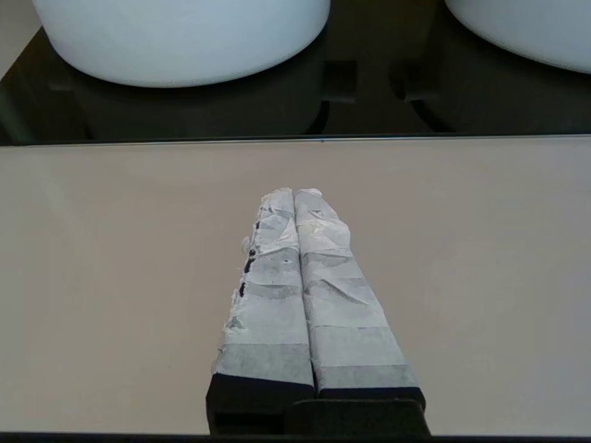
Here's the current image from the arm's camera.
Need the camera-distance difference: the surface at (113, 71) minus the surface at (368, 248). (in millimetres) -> 94 mm.
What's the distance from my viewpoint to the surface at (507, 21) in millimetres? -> 394 mm.
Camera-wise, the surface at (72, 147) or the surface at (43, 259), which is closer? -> The surface at (43, 259).
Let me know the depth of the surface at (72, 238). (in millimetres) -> 272 mm.
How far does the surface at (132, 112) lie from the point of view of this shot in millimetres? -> 359 mm.
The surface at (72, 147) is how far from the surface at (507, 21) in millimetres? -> 414 mm.
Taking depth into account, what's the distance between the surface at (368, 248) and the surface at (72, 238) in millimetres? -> 207 mm.
